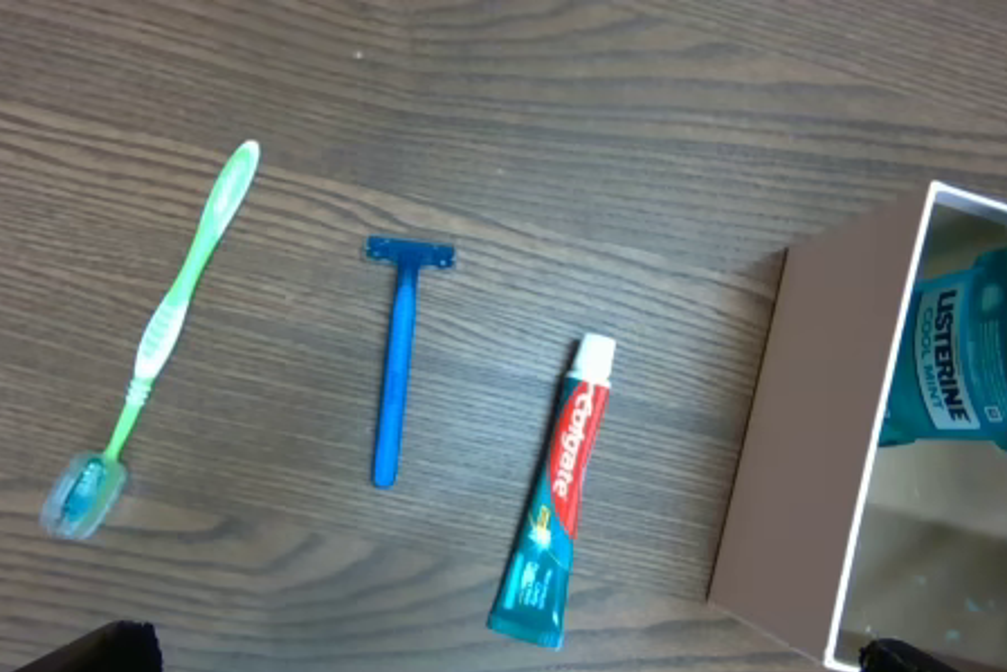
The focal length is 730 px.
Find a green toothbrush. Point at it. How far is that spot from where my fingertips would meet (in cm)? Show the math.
Where the fingertips would meet: at (496, 665), depth ≈ 9.5 cm
Green toothbrush: at (79, 504), depth ≈ 29.8 cm
Ahead = object depth - fingertip depth = 29.8 - 9.5 = 20.3 cm
Right of the fingertips ≈ -17.3 cm
Down from the fingertips ≈ 0.6 cm
Total distance = √(ahead² + right² + down²) = √(20.3² + (-17.3)² + 0.6²) = 26.7 cm
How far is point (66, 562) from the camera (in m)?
0.32
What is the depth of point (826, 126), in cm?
37.8
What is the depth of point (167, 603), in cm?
32.1
